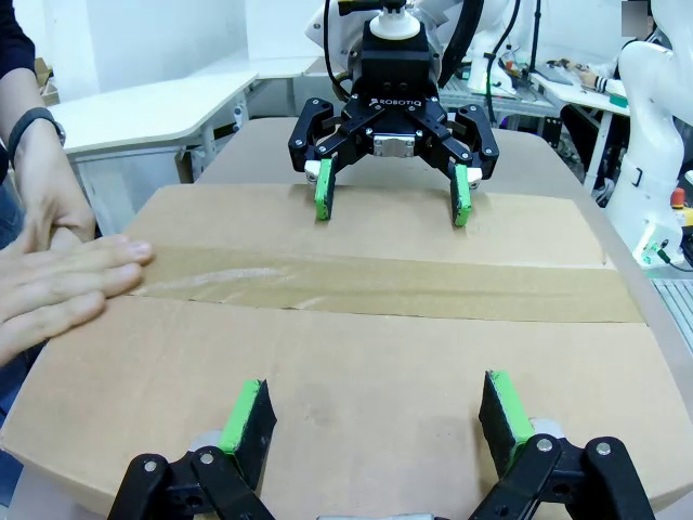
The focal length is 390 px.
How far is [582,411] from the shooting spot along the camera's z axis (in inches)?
5.39

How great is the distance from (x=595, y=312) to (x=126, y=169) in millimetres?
1754

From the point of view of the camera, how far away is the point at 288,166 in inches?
22.11

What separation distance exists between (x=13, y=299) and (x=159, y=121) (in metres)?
0.75

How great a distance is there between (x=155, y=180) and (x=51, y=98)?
819mm

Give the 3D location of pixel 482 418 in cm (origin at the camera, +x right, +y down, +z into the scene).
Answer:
(5.1, 5.7, 13.3)

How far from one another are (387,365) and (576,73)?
92.22 inches

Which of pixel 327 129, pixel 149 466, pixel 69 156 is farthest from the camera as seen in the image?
pixel 69 156

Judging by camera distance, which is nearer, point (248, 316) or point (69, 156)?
point (248, 316)

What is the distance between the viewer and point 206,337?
0.569 feet

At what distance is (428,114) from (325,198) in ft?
0.36

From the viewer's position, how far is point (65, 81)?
1.29 metres

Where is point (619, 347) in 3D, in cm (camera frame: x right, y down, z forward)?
(13.7, 4.1, 16.1)

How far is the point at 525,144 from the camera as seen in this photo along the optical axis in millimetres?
649

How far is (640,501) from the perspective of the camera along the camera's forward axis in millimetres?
61

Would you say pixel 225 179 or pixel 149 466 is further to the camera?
pixel 225 179

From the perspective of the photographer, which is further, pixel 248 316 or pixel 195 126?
pixel 195 126

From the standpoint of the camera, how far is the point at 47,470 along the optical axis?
0.11m

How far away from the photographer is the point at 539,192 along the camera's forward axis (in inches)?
20.13

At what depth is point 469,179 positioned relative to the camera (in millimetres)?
257

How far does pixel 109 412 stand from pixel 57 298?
0.293 ft

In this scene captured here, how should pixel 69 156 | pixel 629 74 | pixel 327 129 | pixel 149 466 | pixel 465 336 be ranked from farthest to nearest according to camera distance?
pixel 69 156 > pixel 629 74 > pixel 327 129 > pixel 465 336 > pixel 149 466

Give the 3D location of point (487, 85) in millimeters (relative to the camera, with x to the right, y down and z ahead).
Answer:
(554, -711, 1369)
